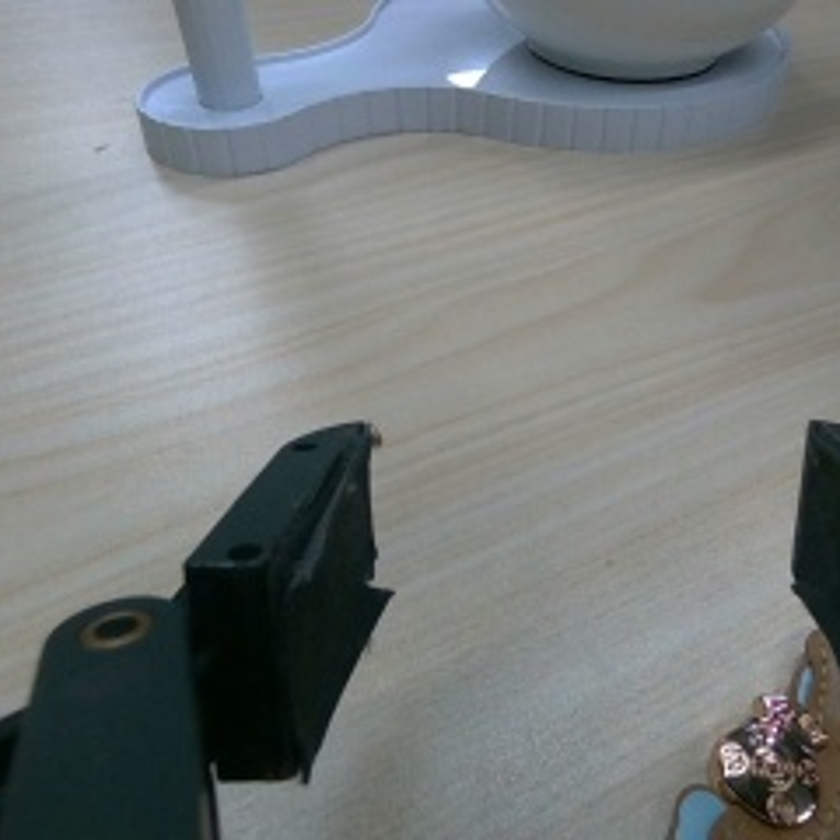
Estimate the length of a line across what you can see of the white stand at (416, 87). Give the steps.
Actual size: about 21.8 cm
Edges: (148, 87), (778, 87)
Size in pixels = 778 - 148 = 630 px
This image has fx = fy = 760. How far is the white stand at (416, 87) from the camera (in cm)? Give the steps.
Depth = focal length * actual size / size in pixels = 760 * 21.8 / 630 = 26.3 cm
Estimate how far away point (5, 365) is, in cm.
16.9
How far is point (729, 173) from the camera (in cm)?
25.1
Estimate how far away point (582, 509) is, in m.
0.149
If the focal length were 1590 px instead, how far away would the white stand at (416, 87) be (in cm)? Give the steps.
Depth = focal length * actual size / size in pixels = 1590 * 21.8 / 630 = 55.0 cm
